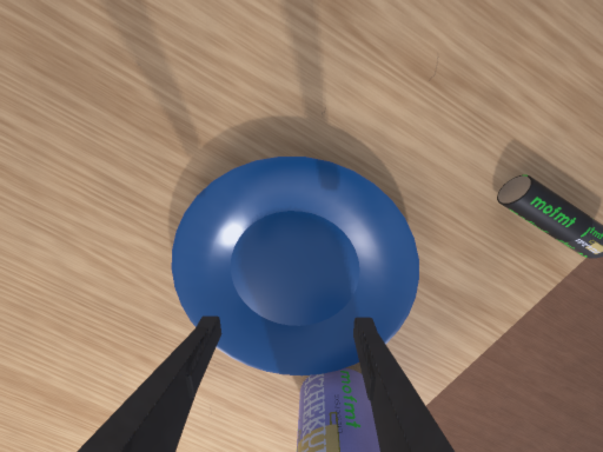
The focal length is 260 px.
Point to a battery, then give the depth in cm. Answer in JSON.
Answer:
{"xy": [552, 215], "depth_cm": 15.0}

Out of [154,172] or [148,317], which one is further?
[148,317]

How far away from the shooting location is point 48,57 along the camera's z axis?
0.509ft

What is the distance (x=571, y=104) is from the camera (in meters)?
0.149

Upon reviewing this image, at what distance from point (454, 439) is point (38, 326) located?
1598mm

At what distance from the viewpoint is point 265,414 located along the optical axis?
0.248m

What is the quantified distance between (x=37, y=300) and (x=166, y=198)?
0.513 ft

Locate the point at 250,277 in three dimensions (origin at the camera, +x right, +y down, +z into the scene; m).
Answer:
(-0.039, 0.039, 0.194)

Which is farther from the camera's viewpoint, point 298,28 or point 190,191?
point 190,191

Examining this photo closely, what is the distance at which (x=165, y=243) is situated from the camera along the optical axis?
0.192m

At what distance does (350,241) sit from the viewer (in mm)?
180

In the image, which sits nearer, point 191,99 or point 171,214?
point 191,99

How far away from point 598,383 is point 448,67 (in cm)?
158.5

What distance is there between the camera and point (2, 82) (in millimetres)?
161

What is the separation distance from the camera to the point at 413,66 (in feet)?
0.483

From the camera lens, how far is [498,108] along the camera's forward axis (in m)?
0.152

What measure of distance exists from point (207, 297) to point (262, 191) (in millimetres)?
92

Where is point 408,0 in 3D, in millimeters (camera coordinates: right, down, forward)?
(57, -121, 137)

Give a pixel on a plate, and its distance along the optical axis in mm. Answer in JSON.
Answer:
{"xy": [295, 263], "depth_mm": 188}
